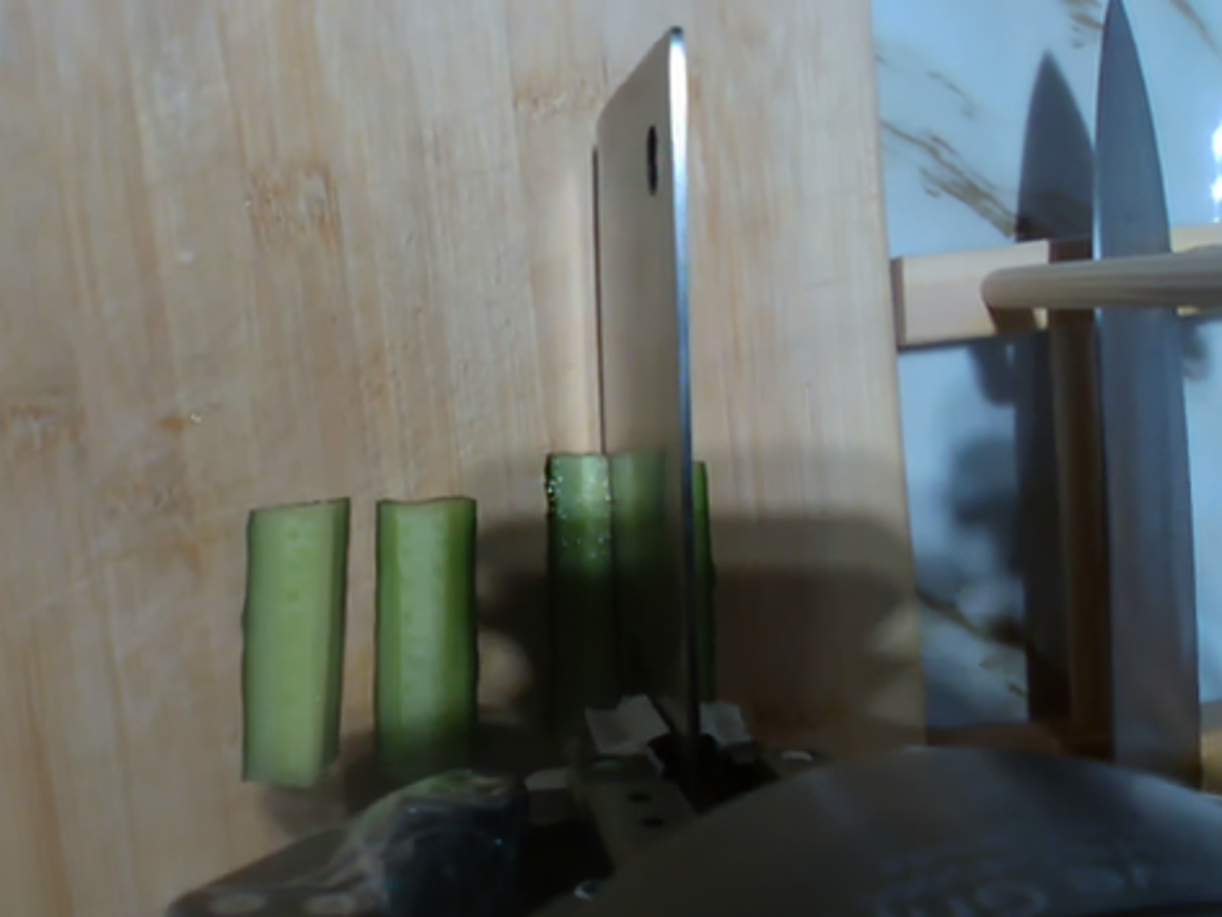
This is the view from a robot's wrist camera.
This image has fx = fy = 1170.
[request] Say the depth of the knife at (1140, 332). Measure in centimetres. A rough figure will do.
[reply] The knife at (1140, 332) sits about 24 centimetres away.
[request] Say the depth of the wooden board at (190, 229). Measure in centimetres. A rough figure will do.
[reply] The wooden board at (190, 229) sits about 25 centimetres away.
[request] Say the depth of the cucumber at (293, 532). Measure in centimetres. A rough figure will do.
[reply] The cucumber at (293, 532) sits about 25 centimetres away.
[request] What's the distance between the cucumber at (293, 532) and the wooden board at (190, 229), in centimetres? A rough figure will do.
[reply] My estimate is 7 centimetres.
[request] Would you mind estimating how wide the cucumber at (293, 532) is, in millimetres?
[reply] About 21 millimetres across.
